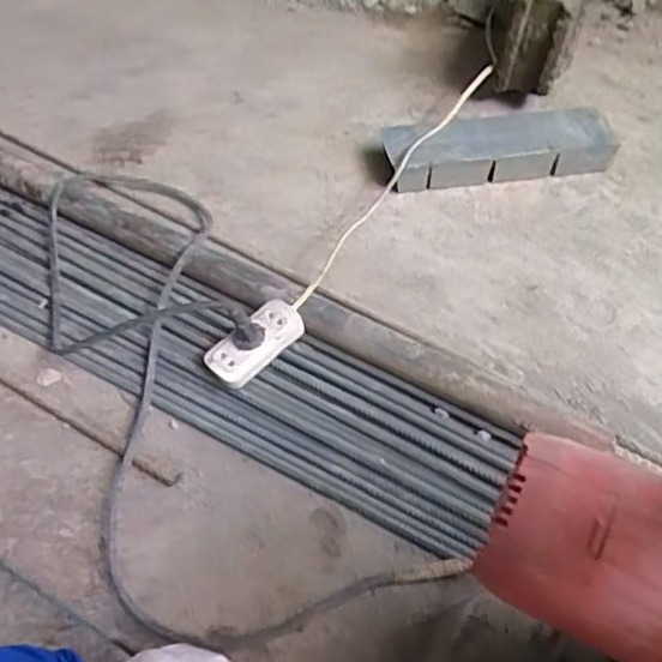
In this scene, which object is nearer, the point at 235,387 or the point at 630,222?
the point at 235,387

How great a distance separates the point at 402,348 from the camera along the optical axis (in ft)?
2.631

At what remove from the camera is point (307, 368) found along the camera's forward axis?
0.822m

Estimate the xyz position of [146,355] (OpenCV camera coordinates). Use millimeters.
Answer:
(-222, 30, 841)

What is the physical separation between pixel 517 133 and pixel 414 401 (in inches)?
20.61

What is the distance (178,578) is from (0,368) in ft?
1.142

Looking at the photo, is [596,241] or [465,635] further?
[596,241]

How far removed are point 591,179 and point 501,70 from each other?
0.760 ft

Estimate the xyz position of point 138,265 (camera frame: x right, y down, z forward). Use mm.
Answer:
(-261, -89, 947)

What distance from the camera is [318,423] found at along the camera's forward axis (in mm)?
788

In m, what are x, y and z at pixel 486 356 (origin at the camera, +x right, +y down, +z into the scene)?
(0.194, 0.032, 0.873)

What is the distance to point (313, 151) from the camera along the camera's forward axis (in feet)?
3.699

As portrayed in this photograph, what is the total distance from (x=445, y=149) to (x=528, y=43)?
230 mm

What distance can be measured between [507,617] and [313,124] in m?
0.829

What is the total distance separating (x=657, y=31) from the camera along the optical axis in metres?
1.370

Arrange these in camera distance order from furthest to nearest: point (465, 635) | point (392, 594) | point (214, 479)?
point (214, 479) > point (392, 594) > point (465, 635)

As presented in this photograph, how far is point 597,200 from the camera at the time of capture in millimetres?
1053

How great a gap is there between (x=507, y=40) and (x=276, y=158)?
0.408m

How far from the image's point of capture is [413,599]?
26.58 inches

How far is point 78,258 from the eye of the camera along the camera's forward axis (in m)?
0.959

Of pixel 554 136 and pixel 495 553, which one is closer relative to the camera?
pixel 495 553

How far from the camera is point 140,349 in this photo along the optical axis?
0.845m

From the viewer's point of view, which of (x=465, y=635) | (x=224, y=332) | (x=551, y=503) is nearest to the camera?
(x=551, y=503)
